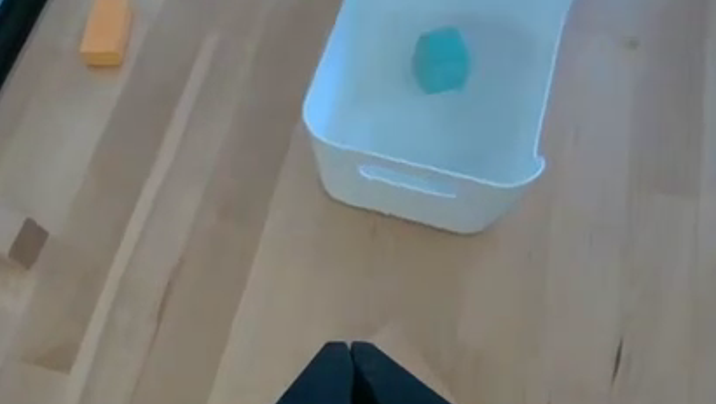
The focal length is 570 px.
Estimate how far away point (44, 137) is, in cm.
43.8
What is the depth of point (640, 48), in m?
0.436
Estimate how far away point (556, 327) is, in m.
0.359
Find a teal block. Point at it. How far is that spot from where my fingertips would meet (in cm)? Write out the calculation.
Where the fingertips would meet: pixel (347, 373), depth ≈ 11.0 cm
Teal block: pixel (440, 60), depth ≈ 40.1 cm
Ahead = object depth - fingertip depth = 40.1 - 11.0 = 29.1 cm
Right of the fingertips ≈ 9.4 cm
Down from the fingertips ≈ -17.1 cm
Distance = √(ahead² + right² + down²) = √(29.1² + 9.4² + (-17.1)²) = 35.0 cm
